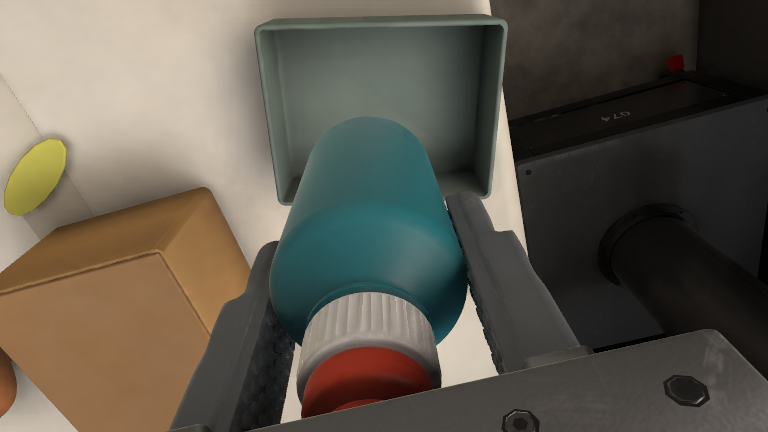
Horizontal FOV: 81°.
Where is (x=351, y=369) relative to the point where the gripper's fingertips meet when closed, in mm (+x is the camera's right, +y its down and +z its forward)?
(-2, 19, -74)

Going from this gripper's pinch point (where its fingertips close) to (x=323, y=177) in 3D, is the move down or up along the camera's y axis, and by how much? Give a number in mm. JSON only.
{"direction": "up", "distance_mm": 20}

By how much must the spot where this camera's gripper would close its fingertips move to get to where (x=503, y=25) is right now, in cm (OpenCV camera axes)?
(7.0, -11.4, 9.3)

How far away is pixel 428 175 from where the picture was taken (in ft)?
0.486

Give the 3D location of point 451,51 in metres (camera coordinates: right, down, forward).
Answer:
(0.044, -0.107, 0.293)

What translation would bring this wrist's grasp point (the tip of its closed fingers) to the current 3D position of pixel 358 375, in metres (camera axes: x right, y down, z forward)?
(-0.001, 0.020, -0.075)

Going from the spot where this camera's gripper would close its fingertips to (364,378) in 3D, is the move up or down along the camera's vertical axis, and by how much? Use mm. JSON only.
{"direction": "down", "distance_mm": 20}

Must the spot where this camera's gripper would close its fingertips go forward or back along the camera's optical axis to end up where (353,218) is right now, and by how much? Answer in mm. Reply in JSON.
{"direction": "back", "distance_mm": 47}

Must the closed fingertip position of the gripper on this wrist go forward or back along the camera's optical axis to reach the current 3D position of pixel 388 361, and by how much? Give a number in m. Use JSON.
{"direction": "back", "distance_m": 0.072}

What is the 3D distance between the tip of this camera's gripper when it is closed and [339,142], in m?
0.037

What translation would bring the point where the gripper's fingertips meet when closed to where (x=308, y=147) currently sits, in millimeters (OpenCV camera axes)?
(-50, -57, 166)

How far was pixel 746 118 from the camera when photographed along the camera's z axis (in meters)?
0.783

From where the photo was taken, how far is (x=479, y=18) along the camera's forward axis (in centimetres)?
25.1

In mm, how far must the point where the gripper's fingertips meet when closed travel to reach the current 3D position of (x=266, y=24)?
156

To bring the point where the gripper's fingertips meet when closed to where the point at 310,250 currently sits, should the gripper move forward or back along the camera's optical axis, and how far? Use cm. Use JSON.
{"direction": "back", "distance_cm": 4.6}

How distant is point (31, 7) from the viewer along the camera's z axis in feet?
0.904

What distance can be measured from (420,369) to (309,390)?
21mm

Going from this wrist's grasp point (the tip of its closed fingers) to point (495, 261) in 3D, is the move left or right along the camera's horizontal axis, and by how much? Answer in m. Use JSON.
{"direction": "right", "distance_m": 0.031}
